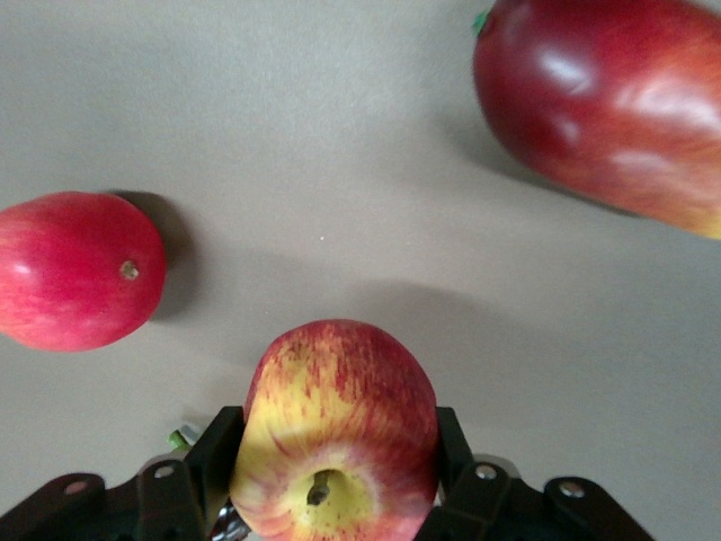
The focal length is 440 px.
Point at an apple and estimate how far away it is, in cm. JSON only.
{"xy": [339, 448], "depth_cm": 12.2}
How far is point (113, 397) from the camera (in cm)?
27.8
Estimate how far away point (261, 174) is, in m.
0.211
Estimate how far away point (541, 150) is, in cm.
14.8
